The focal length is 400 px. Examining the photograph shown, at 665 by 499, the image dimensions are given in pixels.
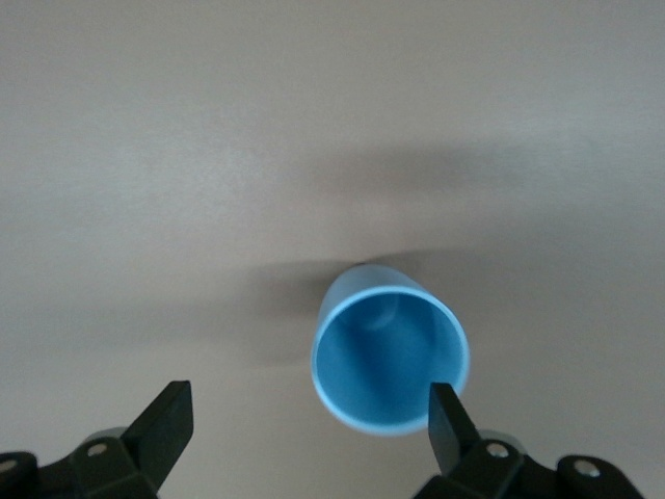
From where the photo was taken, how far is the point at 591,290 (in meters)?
0.298

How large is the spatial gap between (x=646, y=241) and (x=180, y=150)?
33.8cm

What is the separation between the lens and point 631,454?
1.065 feet

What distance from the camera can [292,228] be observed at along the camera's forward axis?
28.0cm

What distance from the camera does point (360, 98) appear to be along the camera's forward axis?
266 millimetres

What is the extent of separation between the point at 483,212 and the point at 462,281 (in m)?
0.051

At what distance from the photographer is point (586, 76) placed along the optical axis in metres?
0.270

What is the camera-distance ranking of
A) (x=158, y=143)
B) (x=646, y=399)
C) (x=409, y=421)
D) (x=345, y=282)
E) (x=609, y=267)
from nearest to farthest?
(x=409, y=421), (x=345, y=282), (x=158, y=143), (x=609, y=267), (x=646, y=399)

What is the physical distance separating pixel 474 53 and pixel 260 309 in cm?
22.7

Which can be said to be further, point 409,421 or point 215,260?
point 215,260

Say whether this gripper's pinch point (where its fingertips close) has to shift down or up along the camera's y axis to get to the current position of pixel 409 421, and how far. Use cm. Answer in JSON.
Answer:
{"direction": "down", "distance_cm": 2.1}

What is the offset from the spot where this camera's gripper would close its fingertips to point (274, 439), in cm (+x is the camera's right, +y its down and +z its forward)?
(-3.7, 8.0, 14.5)

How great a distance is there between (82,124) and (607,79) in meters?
0.352

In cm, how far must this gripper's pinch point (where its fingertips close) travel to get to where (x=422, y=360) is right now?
9.6

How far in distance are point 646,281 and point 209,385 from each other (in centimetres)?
33.5

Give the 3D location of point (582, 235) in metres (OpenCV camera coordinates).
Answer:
(0.179, -0.013, 0.290)

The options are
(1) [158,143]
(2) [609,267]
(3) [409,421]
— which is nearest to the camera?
(3) [409,421]

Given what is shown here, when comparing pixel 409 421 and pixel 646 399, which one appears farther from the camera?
pixel 646 399

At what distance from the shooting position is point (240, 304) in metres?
0.288

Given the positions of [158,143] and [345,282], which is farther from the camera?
[158,143]

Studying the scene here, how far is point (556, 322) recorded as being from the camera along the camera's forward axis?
30.1 cm

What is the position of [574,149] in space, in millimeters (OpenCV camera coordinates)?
(166, -73, 278)

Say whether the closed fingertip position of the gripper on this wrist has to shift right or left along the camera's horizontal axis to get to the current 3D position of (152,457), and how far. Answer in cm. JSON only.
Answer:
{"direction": "left", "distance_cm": 4.5}

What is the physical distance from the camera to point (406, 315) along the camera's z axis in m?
0.283

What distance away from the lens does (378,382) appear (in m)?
0.234

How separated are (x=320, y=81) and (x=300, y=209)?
0.278 ft

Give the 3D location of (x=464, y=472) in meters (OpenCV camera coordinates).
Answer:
(0.032, 0.053, 0.097)
